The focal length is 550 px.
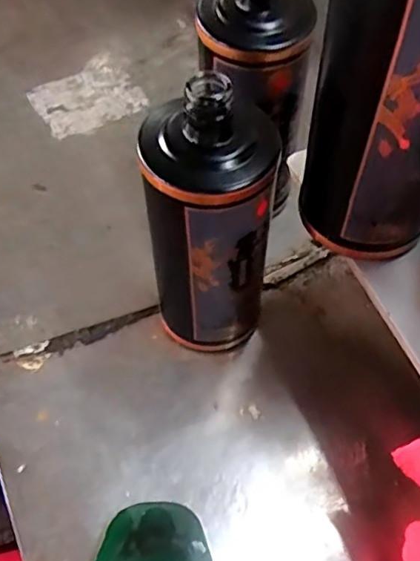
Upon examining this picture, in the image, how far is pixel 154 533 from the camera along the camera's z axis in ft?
1.10

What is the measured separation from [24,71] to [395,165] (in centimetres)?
46.4

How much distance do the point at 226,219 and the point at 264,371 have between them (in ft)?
0.48

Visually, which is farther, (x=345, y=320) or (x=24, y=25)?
(x=24, y=25)

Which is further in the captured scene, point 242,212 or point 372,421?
point 372,421

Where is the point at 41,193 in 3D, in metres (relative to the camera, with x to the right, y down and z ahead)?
(-0.152, -0.074, 0.524)

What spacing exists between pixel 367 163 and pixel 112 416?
243 mm

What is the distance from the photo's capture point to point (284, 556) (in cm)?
33.7

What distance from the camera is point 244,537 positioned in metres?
0.34

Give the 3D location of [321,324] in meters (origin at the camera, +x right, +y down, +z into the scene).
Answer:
(0.091, 0.038, 0.444)

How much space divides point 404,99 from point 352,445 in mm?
239

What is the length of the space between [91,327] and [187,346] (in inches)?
3.11

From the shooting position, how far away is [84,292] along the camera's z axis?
465 mm

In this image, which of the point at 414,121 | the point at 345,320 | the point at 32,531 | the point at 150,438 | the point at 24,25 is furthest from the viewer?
the point at 24,25

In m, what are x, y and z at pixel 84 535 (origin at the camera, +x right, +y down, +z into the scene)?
(-0.082, 0.167, 0.343)

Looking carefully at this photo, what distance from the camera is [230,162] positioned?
31.0 centimetres

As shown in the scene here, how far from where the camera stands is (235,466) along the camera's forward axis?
37.2 centimetres

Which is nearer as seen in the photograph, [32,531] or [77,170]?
[32,531]

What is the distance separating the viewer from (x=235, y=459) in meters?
0.38

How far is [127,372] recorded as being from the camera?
0.42 metres

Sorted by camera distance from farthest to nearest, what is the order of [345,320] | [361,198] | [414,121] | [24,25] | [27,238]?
[24,25] > [27,238] > [345,320] > [361,198] > [414,121]

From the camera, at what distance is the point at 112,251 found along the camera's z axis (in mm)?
491

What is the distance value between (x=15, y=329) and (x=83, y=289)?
2.49 inches
